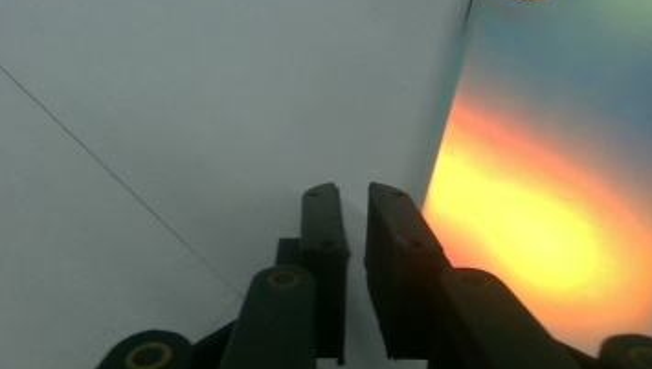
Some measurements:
The phone at 570,190 appears at a camera distance of 5 in.
From where the picture was taken, the surface at 471,13 is about 5 in away.
In this image, the depth of the surface at 180,72 is roughly 6 in.
From where the picture was taken, the surface at 458,164 is about 5 in away.
